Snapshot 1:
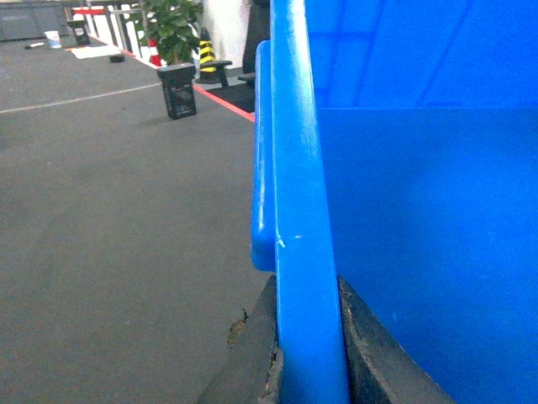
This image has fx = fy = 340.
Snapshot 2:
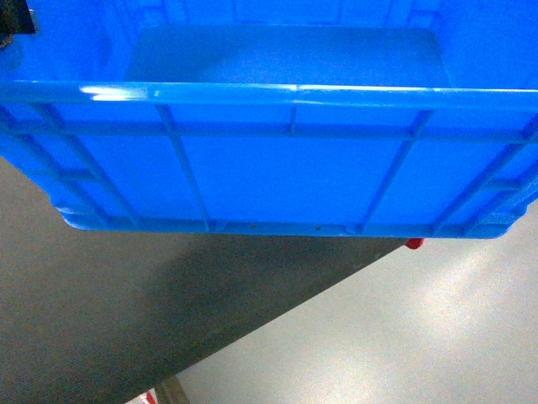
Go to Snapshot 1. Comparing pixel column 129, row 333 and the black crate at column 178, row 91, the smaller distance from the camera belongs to pixel column 129, row 333.
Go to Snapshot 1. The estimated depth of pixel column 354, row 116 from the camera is 31 centimeters.
